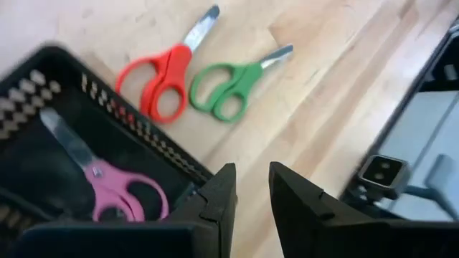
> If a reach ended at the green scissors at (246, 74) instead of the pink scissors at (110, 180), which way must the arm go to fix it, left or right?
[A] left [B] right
A
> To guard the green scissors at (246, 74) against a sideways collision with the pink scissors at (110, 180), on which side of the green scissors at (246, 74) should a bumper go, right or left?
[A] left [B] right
A
